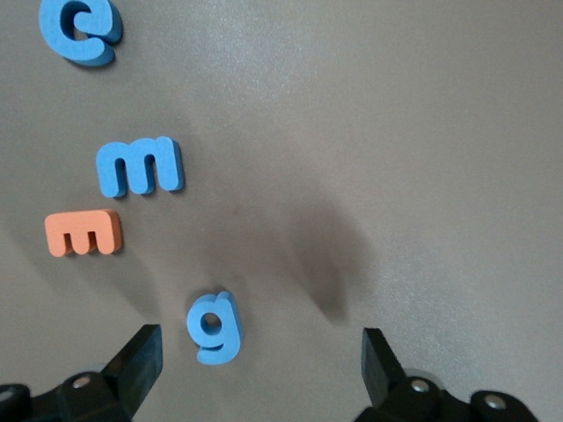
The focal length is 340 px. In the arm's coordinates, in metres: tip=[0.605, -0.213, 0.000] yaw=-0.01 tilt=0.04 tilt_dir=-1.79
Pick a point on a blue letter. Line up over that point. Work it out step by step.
Blue letter: pixel (217, 342)
Going straight down, the gripper lands at: (263, 337)
Gap right in the picture ≈ -0.022 m
Gap up in the picture ≈ 0.002 m
Picture right, in the arm's axes = (cos(yaw), sin(yaw)) = (cos(-0.01), sin(-0.01)) = (1.000, -0.010)
Picture up, in the arm's axes = (-sin(yaw), cos(yaw)) = (0.010, 1.000)
Move = gap right × picture right + gap up × picture up = -0.022 × (1.000, -0.010) + 0.002 × (0.010, 1.000) = (-0.022, 0.002) m
Target = tip + move = (0.605, -0.213) + (-0.022, 0.002) = (0.583, -0.211) m
Length of the move = √((-0.022)² + 0.002²) = 0.022 m
Lined up before moving (within 0.02 m)? 0.022 ≥ 0.02, so no
